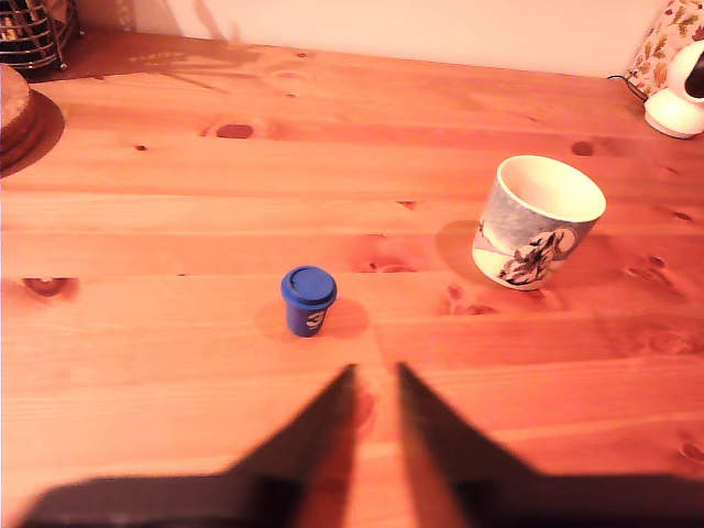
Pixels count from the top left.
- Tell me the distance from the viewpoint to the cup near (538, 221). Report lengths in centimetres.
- About 35.8 centimetres.
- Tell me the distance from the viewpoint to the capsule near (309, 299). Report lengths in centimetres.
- About 31.1 centimetres.
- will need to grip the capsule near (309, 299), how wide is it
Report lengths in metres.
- About 0.031 metres.
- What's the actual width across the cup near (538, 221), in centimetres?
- About 7.4 centimetres.
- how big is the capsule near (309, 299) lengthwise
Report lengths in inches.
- About 1.9 inches.
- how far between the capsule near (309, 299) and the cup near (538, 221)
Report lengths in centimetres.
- About 17.5 centimetres.
